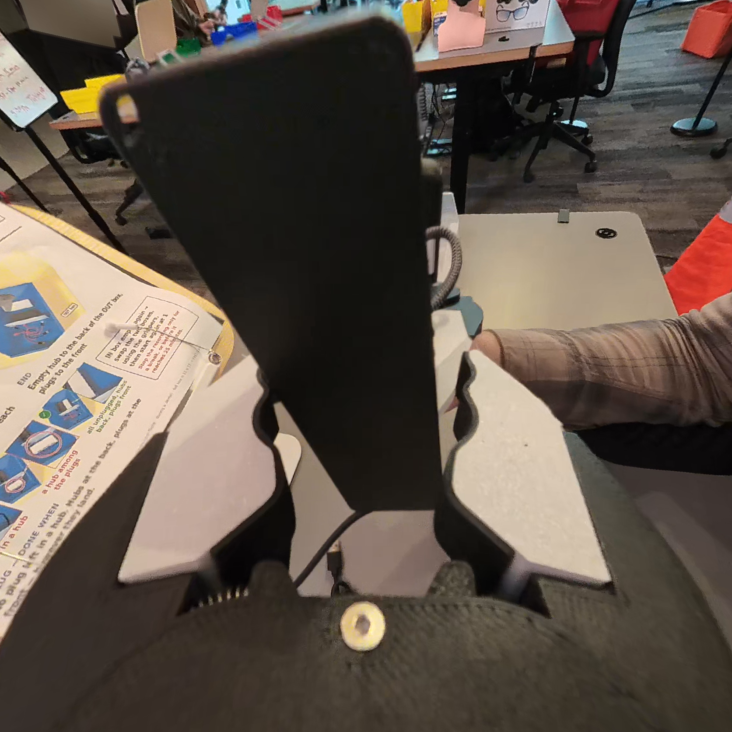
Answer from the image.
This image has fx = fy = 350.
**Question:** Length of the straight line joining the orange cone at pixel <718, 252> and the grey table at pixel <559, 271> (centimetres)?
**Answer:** 99.2

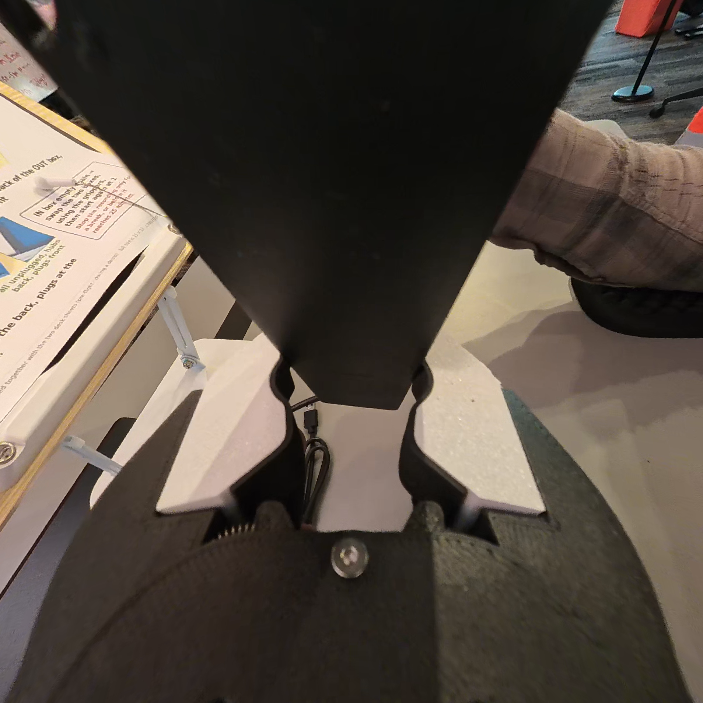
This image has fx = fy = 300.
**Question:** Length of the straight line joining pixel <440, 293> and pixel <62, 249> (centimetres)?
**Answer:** 26.8

